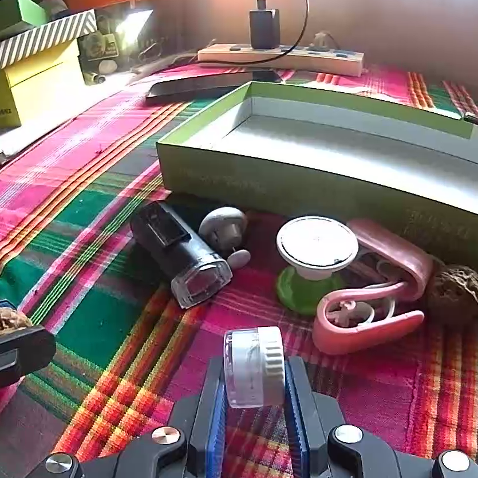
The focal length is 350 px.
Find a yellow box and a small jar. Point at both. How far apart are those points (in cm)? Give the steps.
Yellow box: pixel (26, 90), depth ≈ 36.6 cm
Small jar: pixel (255, 366), depth ≈ 10.4 cm
Offset across the image ≈ 42.9 cm
Depth offset = 36.6 - 10.4 = 26.2 cm
Total distance = sqrt(offset across the image^2 + depth offset^2) = sqrt(42.9^2 + 26.2^2) = 50.3 cm
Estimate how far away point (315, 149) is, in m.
0.257
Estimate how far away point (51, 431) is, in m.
0.119
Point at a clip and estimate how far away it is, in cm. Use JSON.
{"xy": [369, 316], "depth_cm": 14.1}
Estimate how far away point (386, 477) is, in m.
0.061
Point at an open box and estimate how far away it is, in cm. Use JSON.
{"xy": [346, 193], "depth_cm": 17.1}
